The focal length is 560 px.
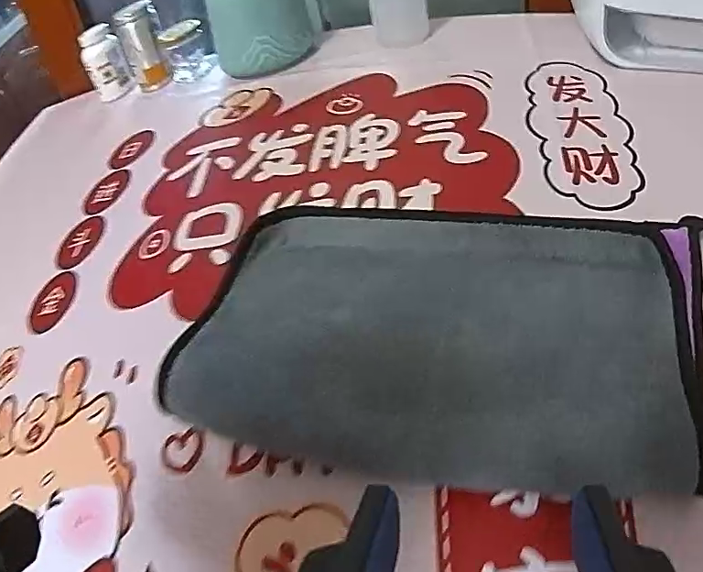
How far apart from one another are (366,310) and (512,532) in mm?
155

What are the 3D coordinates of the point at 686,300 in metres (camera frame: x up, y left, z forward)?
(-0.005, -0.193, 0.285)

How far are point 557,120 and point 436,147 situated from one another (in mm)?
107

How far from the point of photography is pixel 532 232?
350 millimetres

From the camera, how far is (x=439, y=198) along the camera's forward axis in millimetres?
403

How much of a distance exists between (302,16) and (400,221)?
0.34 meters

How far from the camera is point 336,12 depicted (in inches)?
26.69

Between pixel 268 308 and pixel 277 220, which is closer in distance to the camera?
pixel 268 308

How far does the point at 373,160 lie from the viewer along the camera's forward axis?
45.0cm

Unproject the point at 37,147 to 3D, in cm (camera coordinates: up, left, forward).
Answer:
(19.8, 44.5, 67.5)

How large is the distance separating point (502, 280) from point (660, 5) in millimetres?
317

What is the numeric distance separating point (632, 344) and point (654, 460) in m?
0.07

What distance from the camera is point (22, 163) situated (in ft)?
2.16

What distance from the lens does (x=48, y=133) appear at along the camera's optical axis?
0.70 m

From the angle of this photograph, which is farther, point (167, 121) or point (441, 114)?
point (167, 121)

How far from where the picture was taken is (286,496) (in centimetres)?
28.2

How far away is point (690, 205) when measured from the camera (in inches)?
13.71

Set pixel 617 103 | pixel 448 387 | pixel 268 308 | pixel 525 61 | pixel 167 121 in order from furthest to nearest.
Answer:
pixel 167 121 > pixel 525 61 > pixel 617 103 > pixel 268 308 > pixel 448 387

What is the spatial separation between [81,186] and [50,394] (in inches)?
10.50

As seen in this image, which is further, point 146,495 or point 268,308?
point 268,308

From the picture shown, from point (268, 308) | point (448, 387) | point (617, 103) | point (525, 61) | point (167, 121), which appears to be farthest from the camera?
point (167, 121)

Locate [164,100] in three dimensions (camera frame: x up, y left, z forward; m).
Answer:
(0.226, 0.237, 0.636)

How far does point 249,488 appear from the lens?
0.29 meters
